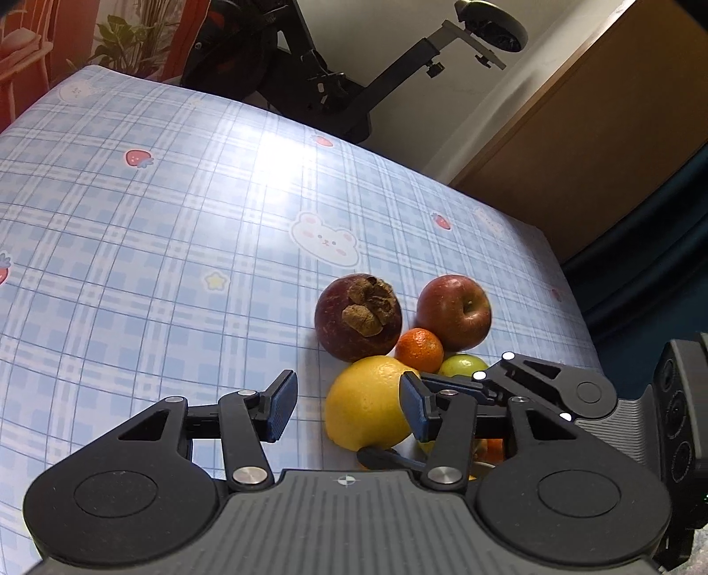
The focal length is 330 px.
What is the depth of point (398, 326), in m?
0.21
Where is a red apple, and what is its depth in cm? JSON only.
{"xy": [453, 304], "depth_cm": 24.3}
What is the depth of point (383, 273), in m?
0.30
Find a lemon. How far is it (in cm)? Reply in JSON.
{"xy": [362, 408], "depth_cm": 16.8}
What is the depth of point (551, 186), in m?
0.55
